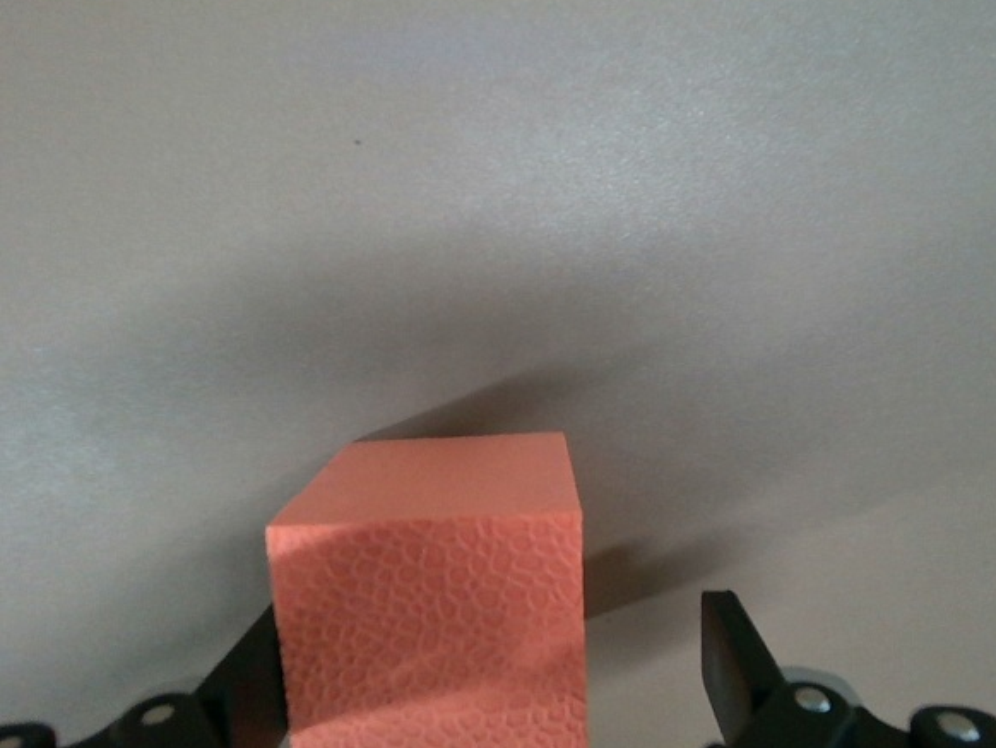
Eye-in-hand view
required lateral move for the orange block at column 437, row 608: Left.
